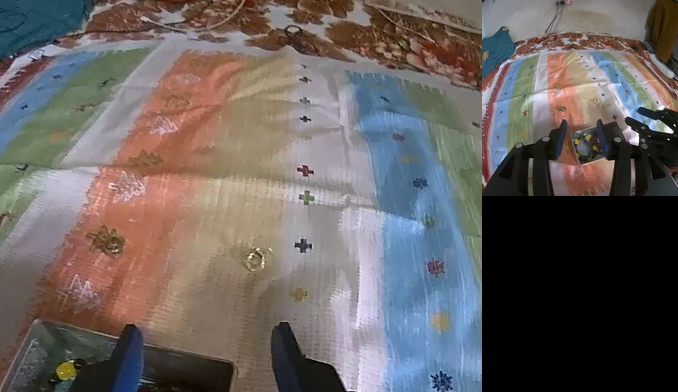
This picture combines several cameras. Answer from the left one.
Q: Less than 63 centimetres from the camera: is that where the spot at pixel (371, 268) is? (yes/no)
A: Yes.
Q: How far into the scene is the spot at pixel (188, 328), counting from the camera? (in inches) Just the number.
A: 10.9
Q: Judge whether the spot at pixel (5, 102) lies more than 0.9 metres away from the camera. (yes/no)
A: No.
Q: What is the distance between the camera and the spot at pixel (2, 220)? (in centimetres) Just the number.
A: 34.5
